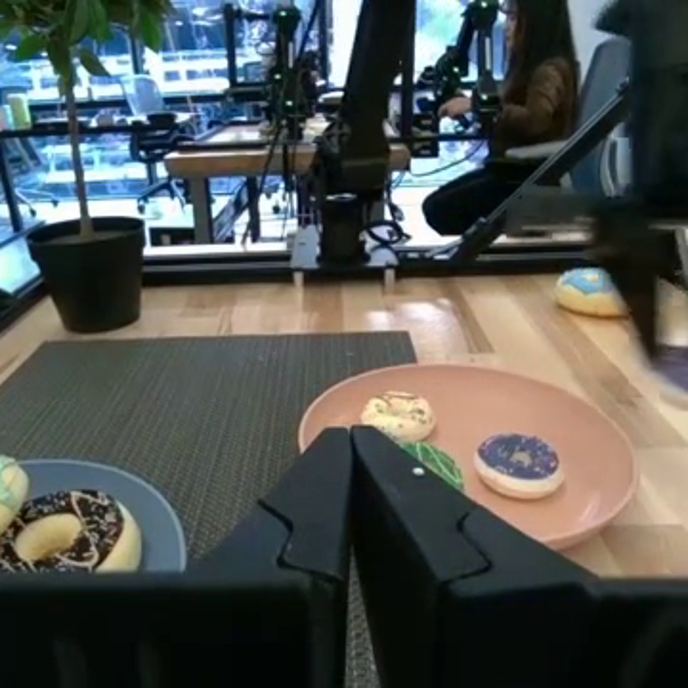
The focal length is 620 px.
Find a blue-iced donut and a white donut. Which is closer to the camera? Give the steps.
Blue-iced donut: pixel (518, 471), depth ≈ 33.5 cm
White donut: pixel (396, 411), depth ≈ 38.7 cm
Comparison: 33.5 < 38.7
Answer: blue-iced donut
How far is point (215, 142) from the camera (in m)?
1.180
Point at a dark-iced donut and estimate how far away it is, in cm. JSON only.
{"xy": [73, 532], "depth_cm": 28.0}
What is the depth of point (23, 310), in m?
0.655
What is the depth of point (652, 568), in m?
0.290
